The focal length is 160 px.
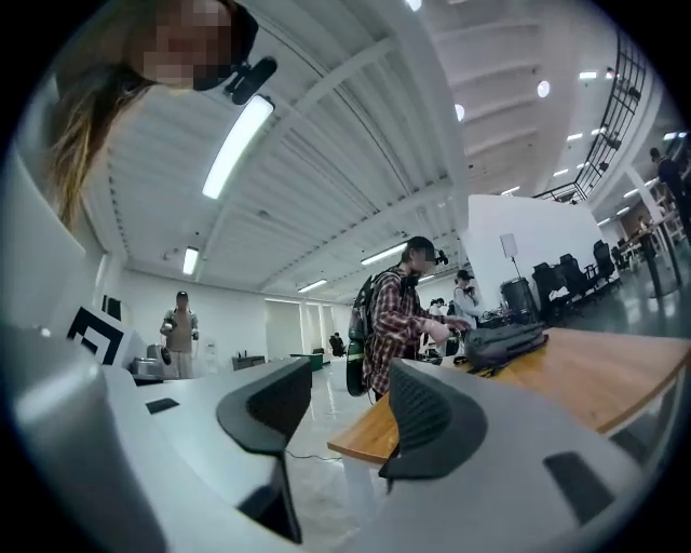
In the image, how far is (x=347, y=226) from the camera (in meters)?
3.041

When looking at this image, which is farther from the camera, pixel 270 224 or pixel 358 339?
pixel 270 224

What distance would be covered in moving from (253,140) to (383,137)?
57.65 inches

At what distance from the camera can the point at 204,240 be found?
8.118ft

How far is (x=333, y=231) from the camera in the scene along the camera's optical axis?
3.129 m

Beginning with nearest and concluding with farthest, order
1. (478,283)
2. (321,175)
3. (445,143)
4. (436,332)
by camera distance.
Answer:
1. (436,332)
2. (445,143)
3. (321,175)
4. (478,283)

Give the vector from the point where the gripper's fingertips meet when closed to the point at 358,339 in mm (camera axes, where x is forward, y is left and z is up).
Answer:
(883, -64, -338)

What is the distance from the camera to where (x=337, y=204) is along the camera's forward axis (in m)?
2.492

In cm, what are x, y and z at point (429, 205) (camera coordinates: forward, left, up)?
(273.2, -148.2, 135.1)

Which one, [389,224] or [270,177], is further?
[389,224]

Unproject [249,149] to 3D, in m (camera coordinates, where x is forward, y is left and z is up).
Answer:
(1.330, 1.086, 1.394)

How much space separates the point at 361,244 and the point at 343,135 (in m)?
2.421

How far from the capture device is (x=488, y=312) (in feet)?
5.438

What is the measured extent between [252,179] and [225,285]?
3.644 metres

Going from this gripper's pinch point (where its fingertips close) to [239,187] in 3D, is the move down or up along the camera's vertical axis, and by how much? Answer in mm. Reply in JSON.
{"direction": "up", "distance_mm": 1158}

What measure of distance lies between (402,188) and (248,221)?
102.29 inches

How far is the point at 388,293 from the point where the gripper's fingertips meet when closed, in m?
0.723

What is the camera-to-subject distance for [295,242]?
3.237m

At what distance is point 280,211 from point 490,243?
13.999 feet

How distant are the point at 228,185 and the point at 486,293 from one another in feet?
15.729

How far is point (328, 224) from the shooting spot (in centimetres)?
289.7

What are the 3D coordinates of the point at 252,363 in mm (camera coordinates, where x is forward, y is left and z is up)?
(3730, 2653, -2323)

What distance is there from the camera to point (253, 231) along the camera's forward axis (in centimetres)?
267.6

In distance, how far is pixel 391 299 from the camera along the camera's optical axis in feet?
2.530

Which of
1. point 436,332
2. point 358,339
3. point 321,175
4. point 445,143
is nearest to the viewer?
point 436,332

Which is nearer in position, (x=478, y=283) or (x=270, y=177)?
(x=270, y=177)

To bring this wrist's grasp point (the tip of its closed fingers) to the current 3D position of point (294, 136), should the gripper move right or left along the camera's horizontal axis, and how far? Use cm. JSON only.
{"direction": "left", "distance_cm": 60.2}
